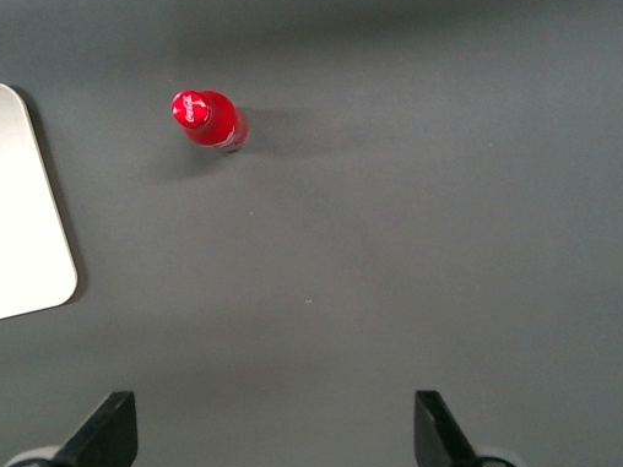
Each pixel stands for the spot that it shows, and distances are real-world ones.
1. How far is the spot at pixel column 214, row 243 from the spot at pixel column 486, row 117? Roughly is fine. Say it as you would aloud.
thirty-five centimetres
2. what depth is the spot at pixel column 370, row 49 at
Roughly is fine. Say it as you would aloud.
fifty-three centimetres
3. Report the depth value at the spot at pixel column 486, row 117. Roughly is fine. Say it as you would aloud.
fifty-four centimetres
